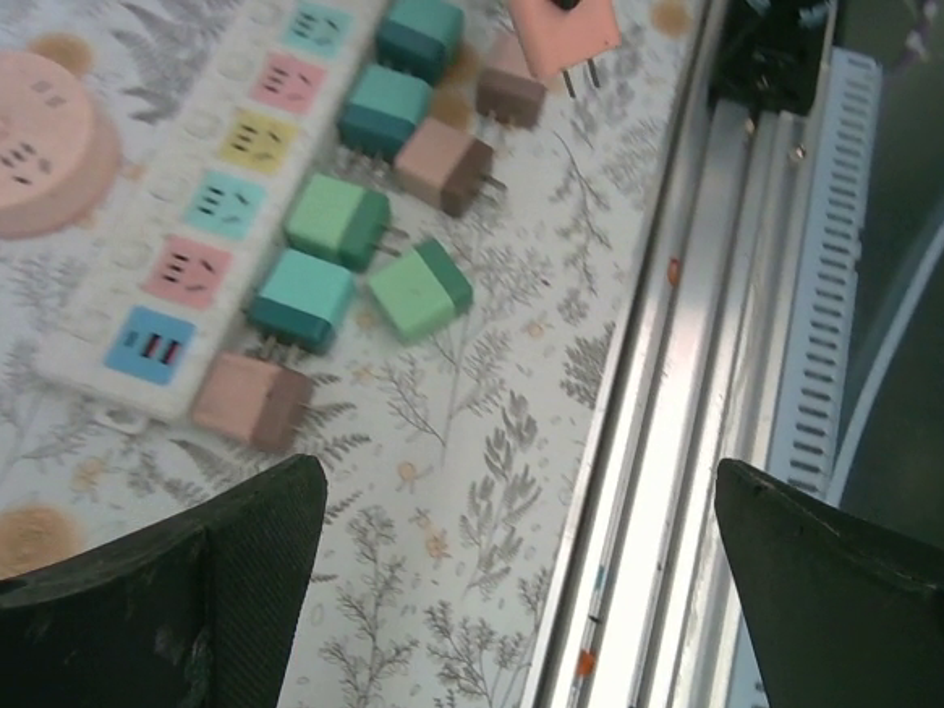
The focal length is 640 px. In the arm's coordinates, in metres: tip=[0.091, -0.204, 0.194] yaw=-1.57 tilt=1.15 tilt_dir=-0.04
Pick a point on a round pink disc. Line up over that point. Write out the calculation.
Round pink disc: at (59, 141)
Spot straight below the gripper: (487, 525)
Error right in the picture: about -0.235 m
Error up in the picture: about 0.198 m
Picture right, in the arm's axes = (cos(yaw), sin(yaw)) = (cos(-1.57), sin(-1.57)) = (0.001, -1.000)
Picture up, in the arm's axes = (-sin(yaw), cos(yaw)) = (1.000, 0.001)
Move = error right * picture right + error up * picture up = -0.235 * (0.001, -1.000) + 0.198 * (1.000, 0.001) = (0.198, 0.235) m
Target = tip + move = (0.091, -0.204) + (0.198, 0.235) = (0.289, 0.031) m
Distance to move = sqrt(0.198^2 + 0.235^2) = 0.307 m
Lined up before moving (within 0.02 m)? 0.307 >= 0.02, so no
